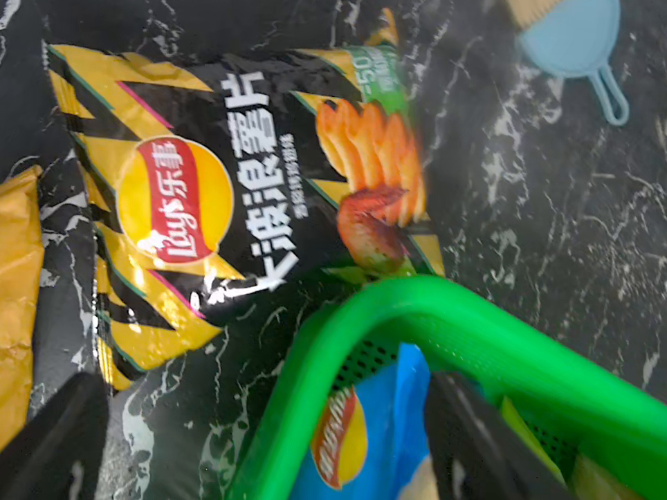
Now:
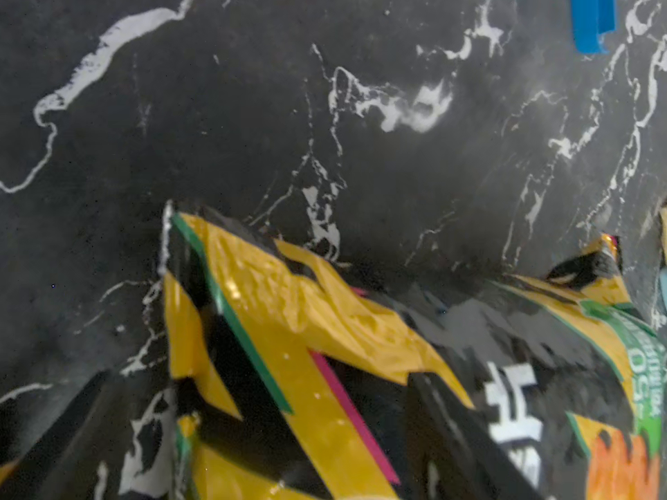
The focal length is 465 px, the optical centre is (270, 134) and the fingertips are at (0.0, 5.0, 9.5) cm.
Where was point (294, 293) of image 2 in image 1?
[107, 62]
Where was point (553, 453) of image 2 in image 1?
[281, 111]
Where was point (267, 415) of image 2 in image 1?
[103, 113]
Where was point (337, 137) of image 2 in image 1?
[168, 4]
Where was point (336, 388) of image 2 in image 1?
[130, 93]
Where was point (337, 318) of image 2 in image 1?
[131, 67]
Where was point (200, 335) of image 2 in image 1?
[73, 93]
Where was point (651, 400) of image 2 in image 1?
[379, 83]
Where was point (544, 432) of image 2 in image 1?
[271, 101]
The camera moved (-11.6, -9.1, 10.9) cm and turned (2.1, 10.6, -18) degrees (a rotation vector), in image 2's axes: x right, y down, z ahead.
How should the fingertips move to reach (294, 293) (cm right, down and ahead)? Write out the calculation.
Match in image 1: (107, 62)
Lens distortion: small
Without the rotation = (107, 62) rotated by (-2.1, -10.6, 18) degrees = (37, 10)
Parallax in y = 10 − 293 = -283 px
Pixels from centre = 10 − 134 = -124 px
Depth = (focal length × move down − pixels from centre × move ahead) ÷ parallax = (465 × (-9.1) − (-124) × 10.9) ÷ (-283) = (-4231.5 − (-1351.6)) ÷ (-283) = -2879.9 ÷ (-283) = 10.2 cm
Right of the camera ≈ 0.5 cm
Down from the camera ≈ 3.3 cm
From the fingertips = (right, down, depth) − fingertips = (0.5, 3.3, 10.2) − (0.0, 5.0, 9.5) = (0.5, -1.7, 0.7) cm
Would closing now pinch that exact spot? maybe
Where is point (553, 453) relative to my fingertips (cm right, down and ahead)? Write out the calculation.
Match in image 1: (281, 111)
Lens distortion: small
Without the rotation = (281, 111) rotated by (-2.1, -10.6, 18) degrees = (200, 119)
Parallax in x = 200 − 553 = -353 px
Pixels from centre = 200 − 270 = -70 px
Depth = (focal length × move right − pixels from centre × move ahead) ÷ parallax = (465 × (-11.6) − (-70) × 10.9) ÷ (-353) = (-5394 − (-763)) ÷ (-353) = -4631 ÷ (-353) = 13.1 cm
Right of the camera ≈ 8.0 cm
Down from the camera ≈ 8.4 cm
From the fingertips = (right, down, depth) − fingertips = (8.0, 8.4, 13.1) − (0.0, 5.0, 9.5) = (8.0, 3.4, 3.6) cm
Would closing now pinch that exact spot? no
